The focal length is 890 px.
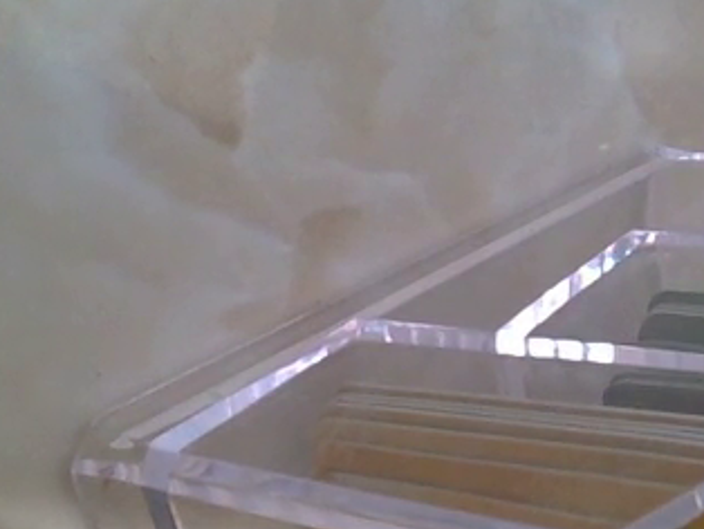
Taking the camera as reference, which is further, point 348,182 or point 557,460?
point 348,182

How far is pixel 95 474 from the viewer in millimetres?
83

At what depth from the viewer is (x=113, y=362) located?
83mm

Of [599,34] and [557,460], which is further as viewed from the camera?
[599,34]

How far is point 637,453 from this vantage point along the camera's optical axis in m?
0.075

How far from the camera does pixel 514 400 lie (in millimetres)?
87

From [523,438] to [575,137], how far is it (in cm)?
5.4

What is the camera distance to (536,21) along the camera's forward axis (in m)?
0.113

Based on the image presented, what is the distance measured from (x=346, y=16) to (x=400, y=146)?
16mm

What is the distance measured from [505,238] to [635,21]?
1.46 inches

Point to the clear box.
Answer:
(371, 483)

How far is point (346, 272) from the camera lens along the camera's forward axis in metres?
0.100

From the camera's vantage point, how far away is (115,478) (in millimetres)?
84

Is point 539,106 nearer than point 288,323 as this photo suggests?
No

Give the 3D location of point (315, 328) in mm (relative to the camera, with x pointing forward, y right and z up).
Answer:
(98, -4, -7)

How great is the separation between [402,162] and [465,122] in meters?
0.011

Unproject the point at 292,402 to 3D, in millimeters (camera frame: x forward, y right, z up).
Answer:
(94, -6, -15)

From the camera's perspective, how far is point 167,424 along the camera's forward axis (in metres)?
0.087
